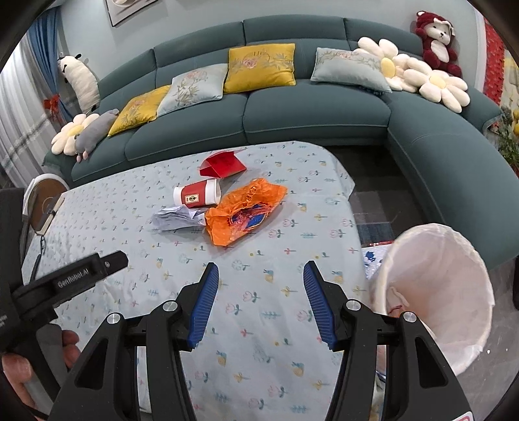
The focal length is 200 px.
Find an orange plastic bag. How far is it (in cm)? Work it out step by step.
Location: (244, 208)
Edge pixels: (208, 232), (280, 185)
Span in pixels = √((280 - 208)² + (232 - 185)²) = 86 px
Physical span ≈ 14.5 cm
Depth = focal length × physical span / span in pixels = 200 × 14.5 / 86 = 33.7 cm
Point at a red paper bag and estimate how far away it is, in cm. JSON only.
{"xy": [222, 164], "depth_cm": 39.3}
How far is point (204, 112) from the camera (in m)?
0.852
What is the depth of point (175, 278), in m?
0.292
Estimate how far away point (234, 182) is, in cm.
41.3
